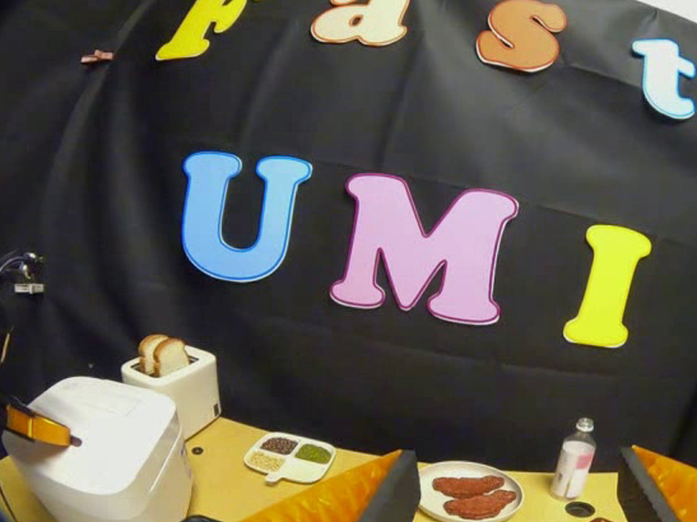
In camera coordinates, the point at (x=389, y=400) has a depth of 84.8 cm.
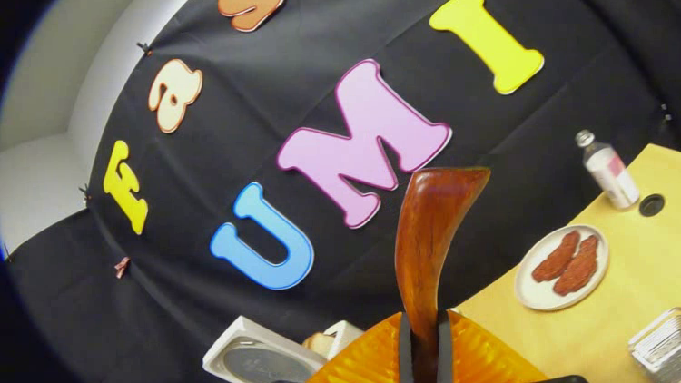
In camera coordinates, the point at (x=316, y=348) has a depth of 63.1 cm.
